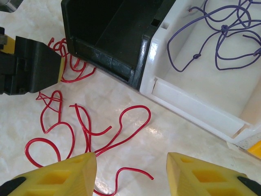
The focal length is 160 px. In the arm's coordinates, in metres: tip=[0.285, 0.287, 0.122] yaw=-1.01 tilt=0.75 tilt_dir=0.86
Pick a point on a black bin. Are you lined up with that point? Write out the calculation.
Black bin: pixel (110, 33)
Going straight down, the gripper lands at: (155, 151)
Gap right in the image ≈ -0.059 m
Gap up in the image ≈ 0.174 m
Image right, in the arm's axes = (cos(yaw), sin(yaw)) = (cos(-1.01), sin(-1.01)) = (0.532, -0.847)
Image up, in the arm's axes = (-sin(yaw), cos(yaw)) = (0.847, 0.532)
Move = gap right · image right + gap up · image up = -0.059 · (0.532, -0.847) + 0.174 · (0.847, 0.532) = (0.116, 0.143) m
New position = tip + move = (0.285, 0.287) + (0.116, 0.143) = (0.401, 0.430) m
Length of the move = √(0.116² + 0.143²) = 0.184 m
Lined up (within 0.02 m)? 0.184 ≥ 0.02, so no
